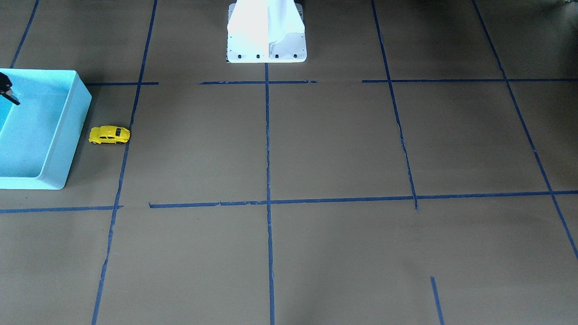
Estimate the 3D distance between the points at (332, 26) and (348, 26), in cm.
5.7
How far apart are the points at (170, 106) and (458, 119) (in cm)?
88.6
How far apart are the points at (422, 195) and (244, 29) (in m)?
0.774
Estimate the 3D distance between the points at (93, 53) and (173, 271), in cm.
76.0
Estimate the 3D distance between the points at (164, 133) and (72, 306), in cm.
47.5
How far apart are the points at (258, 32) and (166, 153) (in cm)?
48.6
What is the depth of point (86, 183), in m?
0.837
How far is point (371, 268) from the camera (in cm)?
77.6
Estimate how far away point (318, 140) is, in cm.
91.9
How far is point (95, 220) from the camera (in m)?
0.793
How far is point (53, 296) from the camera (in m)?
0.724
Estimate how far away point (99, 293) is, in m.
0.728
